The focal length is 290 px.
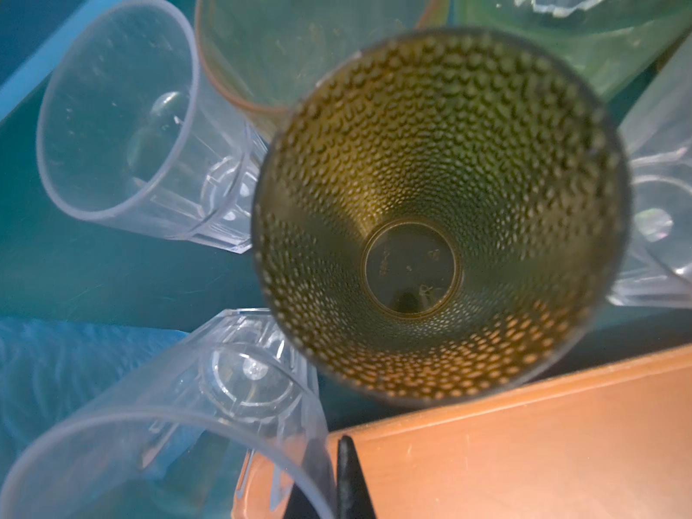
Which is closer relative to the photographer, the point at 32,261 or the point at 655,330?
the point at 655,330

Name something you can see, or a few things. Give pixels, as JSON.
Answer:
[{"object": "clear glass", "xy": [165, 440]}]

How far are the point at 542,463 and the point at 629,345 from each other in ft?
0.200

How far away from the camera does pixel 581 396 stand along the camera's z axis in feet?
0.428

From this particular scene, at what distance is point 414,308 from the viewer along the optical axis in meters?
0.151

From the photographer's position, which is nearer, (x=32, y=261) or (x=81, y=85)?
(x=81, y=85)

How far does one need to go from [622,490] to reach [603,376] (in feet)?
0.141

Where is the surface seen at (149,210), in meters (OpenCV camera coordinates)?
(-0.073, -0.017, 0.104)

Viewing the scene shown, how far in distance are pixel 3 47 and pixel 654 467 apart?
0.492 m

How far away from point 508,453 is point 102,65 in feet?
0.795

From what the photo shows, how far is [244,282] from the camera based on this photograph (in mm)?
182

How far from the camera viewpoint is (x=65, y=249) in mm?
227

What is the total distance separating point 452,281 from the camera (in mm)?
148

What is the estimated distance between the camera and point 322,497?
0.065 m

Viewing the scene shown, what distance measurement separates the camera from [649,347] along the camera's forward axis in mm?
132

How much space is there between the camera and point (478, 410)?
0.453 ft

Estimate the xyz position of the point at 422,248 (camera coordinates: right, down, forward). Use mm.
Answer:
(39, -4, 155)

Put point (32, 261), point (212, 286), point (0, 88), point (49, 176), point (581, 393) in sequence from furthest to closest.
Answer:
point (0, 88) → point (32, 261) → point (212, 286) → point (581, 393) → point (49, 176)
